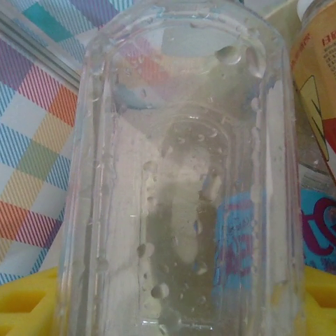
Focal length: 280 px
Query: How far back from the lens is point [14, 201]?
[A] 511 mm [B] 259 mm [C] 718 mm [D] 364 mm
Result: C
Query: Work out how far point [2, 297] is from point [335, 160].
[A] 210 mm [B] 352 mm [C] 591 mm [D] 125 mm
Result: D
Query: How much farther away does point [318, 55] sit than point [2, 297]?
[A] 61 mm [B] 197 mm [C] 34 mm [D] 110 mm
Result: A
Query: How long would a straight line from point [61, 176] to point [318, 55] be?
[A] 237 mm [B] 1416 mm [C] 430 mm [D] 780 mm
Result: D
Query: How far off is point [61, 176] from whoever took this picture?
[A] 804 mm [B] 1200 mm
Result: A
